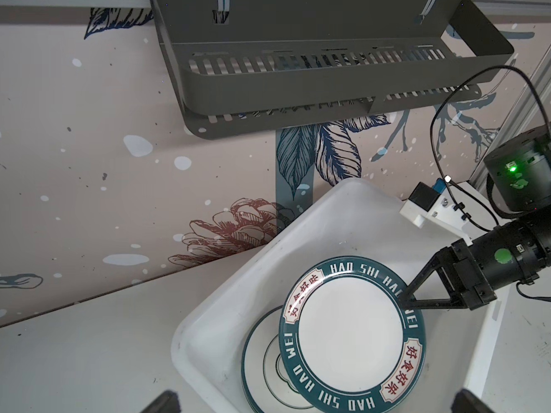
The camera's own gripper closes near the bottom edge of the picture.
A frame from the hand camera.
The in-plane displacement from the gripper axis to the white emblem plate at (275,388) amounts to 5.4 cm left and 28.2 cm down.
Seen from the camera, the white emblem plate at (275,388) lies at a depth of 41.9 cm.
